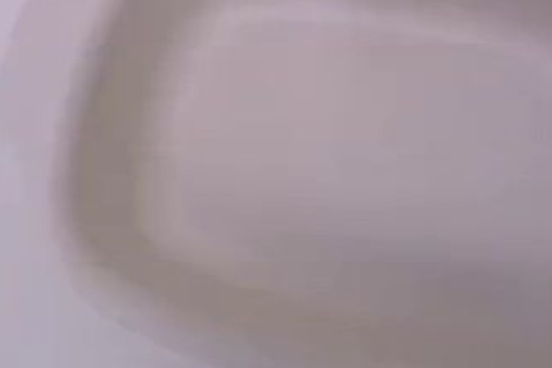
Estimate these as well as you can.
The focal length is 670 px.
the shallow white dish at x=375, y=146 depth along approach from the jaw tips - 0.129 metres
left or right from the fingertips to the shallow white dish at x=375, y=146 - Right
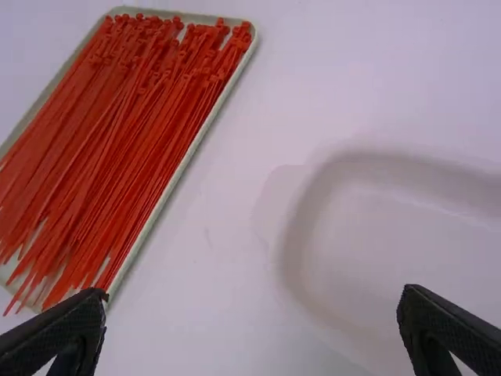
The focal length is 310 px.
the tray at x=186, y=17 depth along approach from the jaw tips - 0.385 metres
left or right from the fingertips to the tray at x=186, y=17 - Left
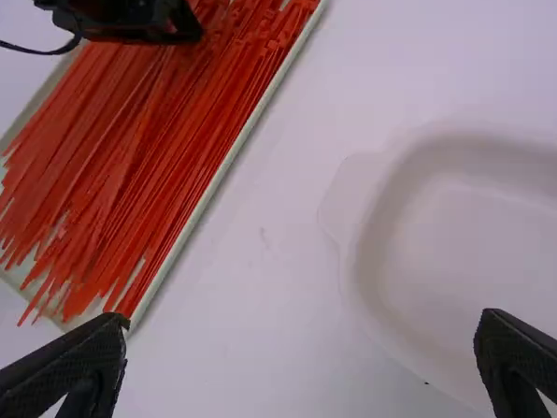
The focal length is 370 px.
the tray at x=13, y=278 depth along approach from the jaw tips - 0.184 metres
left or right from the fingertips to the tray at x=13, y=278 - Left
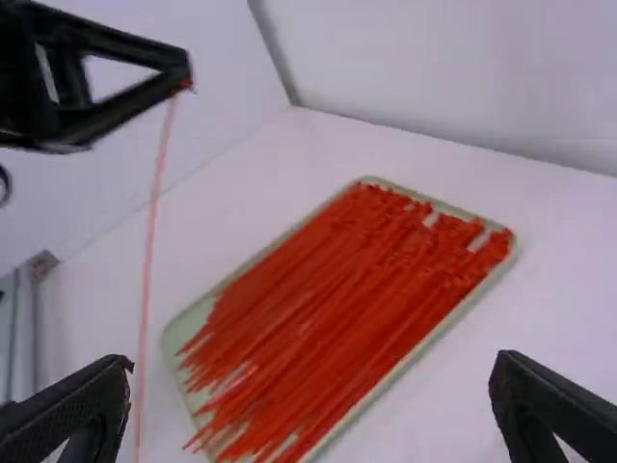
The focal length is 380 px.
the tray at x=187, y=323 depth along approach from the jaw tips - 0.318 metres
left or right from the fingertips to the tray at x=187, y=323 - Left
